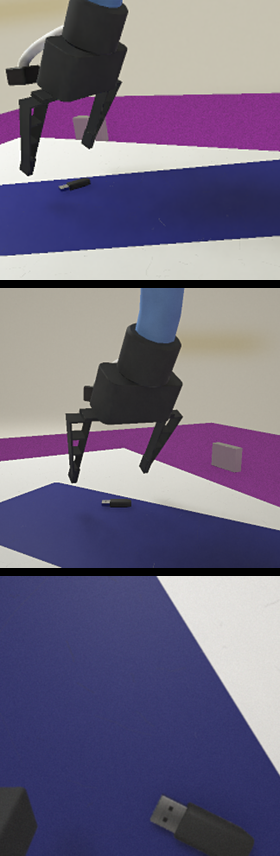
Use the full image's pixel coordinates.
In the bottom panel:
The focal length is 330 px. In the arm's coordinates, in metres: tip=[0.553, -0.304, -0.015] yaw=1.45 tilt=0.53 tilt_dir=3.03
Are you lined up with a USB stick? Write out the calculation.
USB stick: pixel (201, 828)
Spot straight below the gripper: (196, 778)
Offset right in the image ≈ 0.001 m
Offset up in the image ≈ -0.019 m
Image right, in the arm's axes = (cos(yaw), sin(yaw)) = (cos(1.45), sin(1.45)) = (0.121, 0.993)
Image up, in the arm's axes = (-sin(yaw), cos(yaw)) = (-0.993, 0.121)
Move = offset right × image right + offset up × image up = 0.001 × (0.121, 0.993) + (-0.019) × (-0.993, 0.121) = (0.019, -0.001) m
Goal = tip + move = (0.553, -0.304) + (0.019, -0.001) = (0.572, -0.305) m
Distance to move = √(0.019² + (-0.001)²) = 0.019 m
Lined up (within 0.02 m)? 0.019 < 0.02, so yes
